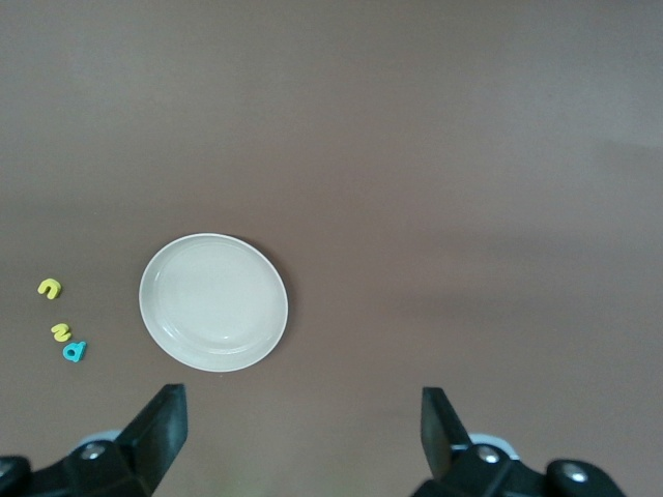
Query: Where's the beige plate at (212, 301) relative to the claw, left or right?
Result: The beige plate at (212, 301) lies to the gripper's left.
Query: Along the gripper's pointing direction, would the beige plate at (212, 301) lie beyond a 190 millimetres advance?
Result: Yep
